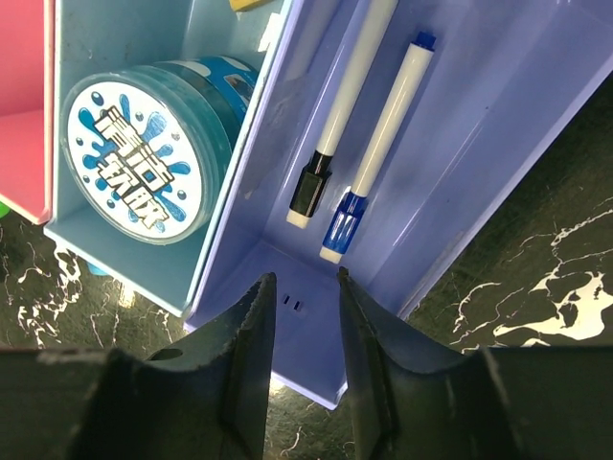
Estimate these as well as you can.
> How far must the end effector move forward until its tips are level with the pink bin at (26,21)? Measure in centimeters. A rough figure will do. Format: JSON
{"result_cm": 12}
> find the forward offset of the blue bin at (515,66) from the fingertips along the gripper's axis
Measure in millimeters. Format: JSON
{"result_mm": 59}
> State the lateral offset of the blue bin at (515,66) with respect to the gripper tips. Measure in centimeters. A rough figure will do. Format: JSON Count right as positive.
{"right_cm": 8}
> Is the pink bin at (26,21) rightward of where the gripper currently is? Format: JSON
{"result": false}
